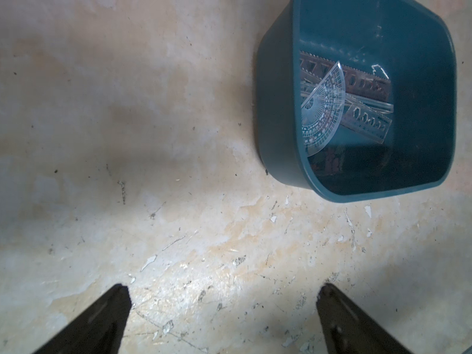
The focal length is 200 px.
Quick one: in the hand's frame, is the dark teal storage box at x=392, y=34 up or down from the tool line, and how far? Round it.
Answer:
up 12 centimetres
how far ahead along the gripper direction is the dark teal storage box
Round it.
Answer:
approximately 20 centimetres
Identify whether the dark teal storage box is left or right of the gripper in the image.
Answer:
right
